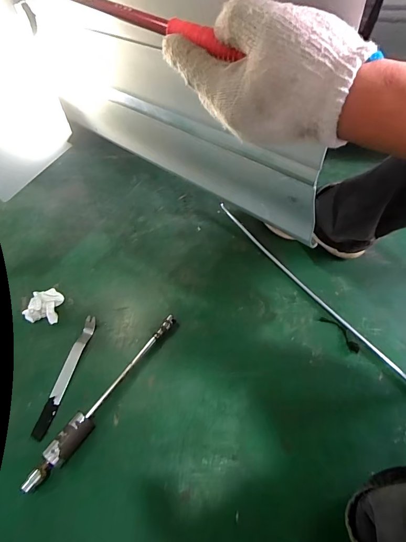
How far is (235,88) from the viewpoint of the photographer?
22.9 cm

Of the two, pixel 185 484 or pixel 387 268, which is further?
pixel 387 268

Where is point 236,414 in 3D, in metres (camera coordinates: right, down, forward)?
(0.064, 0.274, 0.621)

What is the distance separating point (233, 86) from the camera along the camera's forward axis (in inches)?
9.04

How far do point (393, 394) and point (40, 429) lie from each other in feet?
2.181

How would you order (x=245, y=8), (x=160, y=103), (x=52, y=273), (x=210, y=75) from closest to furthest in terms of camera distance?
1. (x=245, y=8)
2. (x=210, y=75)
3. (x=160, y=103)
4. (x=52, y=273)

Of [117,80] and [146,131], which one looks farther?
[146,131]

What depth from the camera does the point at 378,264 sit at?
0.813m

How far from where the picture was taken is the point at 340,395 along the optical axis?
62.0 centimetres

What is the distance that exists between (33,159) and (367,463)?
0.781 m

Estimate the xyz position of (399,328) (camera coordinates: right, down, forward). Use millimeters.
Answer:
(437, 128, 724)

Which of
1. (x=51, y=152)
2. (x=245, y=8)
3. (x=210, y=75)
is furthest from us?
(x=51, y=152)

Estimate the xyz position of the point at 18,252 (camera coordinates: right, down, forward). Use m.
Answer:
(-0.466, -0.047, 0.819)

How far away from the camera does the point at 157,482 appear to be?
0.560m

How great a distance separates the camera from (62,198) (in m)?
0.947

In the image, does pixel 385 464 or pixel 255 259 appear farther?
pixel 255 259

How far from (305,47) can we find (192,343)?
57.0 cm

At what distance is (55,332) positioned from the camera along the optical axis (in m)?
0.695

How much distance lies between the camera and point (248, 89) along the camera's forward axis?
0.221 meters

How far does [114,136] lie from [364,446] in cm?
70.3

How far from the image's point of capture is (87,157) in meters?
1.059

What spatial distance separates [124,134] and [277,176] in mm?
315

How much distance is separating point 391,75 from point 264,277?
61.7 centimetres
